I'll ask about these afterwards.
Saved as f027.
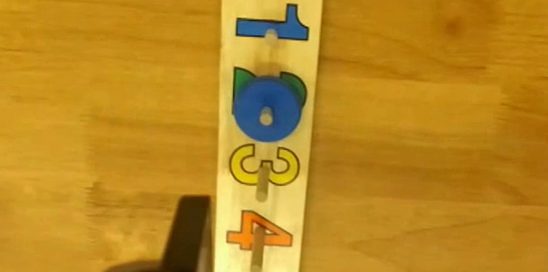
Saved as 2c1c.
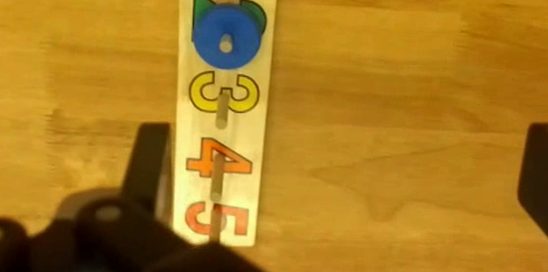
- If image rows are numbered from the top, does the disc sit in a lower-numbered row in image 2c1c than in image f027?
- yes
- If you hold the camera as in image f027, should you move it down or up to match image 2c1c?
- down
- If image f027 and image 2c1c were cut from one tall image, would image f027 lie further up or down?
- up
